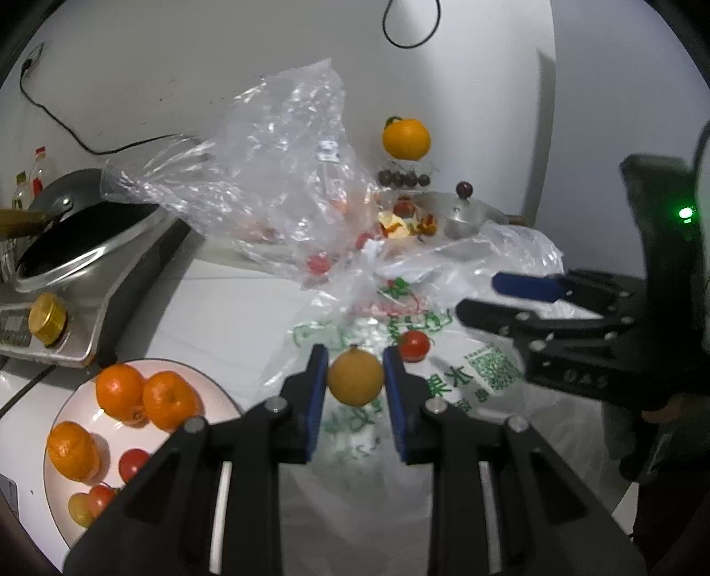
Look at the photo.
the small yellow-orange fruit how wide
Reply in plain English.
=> Approximately 2.6 cm.
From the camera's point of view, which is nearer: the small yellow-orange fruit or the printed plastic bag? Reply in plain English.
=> The small yellow-orange fruit is nearer.
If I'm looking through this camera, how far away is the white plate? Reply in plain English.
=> Roughly 15.0 cm.
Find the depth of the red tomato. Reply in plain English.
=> Depth: 21.2 cm.
